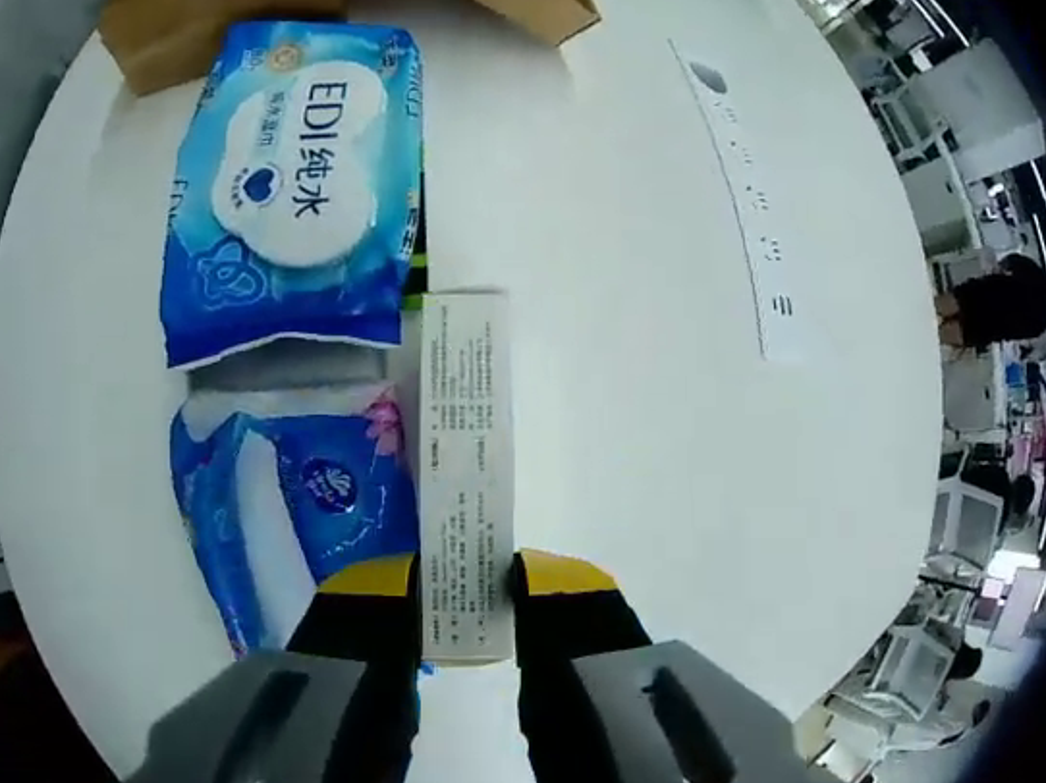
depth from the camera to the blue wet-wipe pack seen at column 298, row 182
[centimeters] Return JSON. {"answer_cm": 14.1}
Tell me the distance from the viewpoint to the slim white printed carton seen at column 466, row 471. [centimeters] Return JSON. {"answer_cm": 11.4}
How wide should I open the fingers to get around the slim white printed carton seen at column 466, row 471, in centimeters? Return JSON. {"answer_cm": 2.7}
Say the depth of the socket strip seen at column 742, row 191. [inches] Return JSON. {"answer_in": 9.0}
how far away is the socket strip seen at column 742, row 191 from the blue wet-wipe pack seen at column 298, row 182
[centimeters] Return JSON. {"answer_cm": 29.0}
